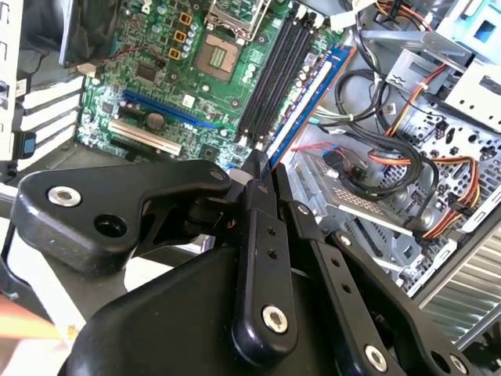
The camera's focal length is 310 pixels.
What's the processor chip at (x=218, y=55)'s width? A rough figure will do.
Answer:
42 mm
i need the depth for the processor chip at (x=218, y=55)
A rough figure will do.
Answer:
341 mm
